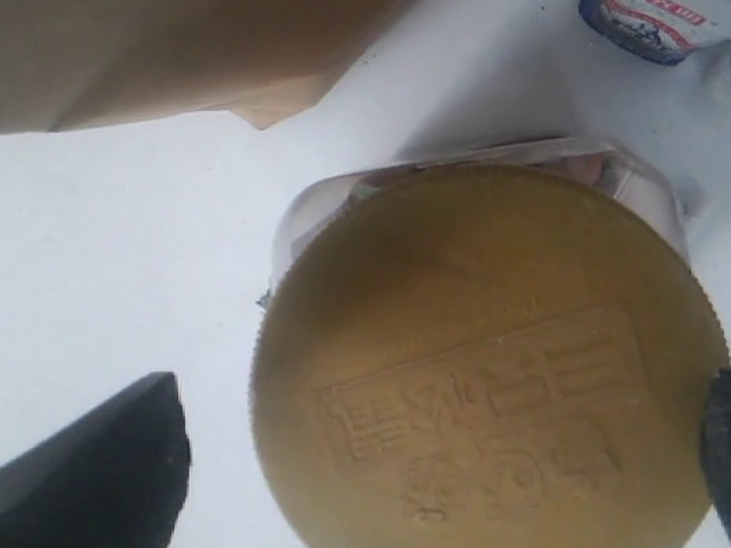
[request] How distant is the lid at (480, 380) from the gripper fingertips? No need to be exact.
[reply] 1 cm
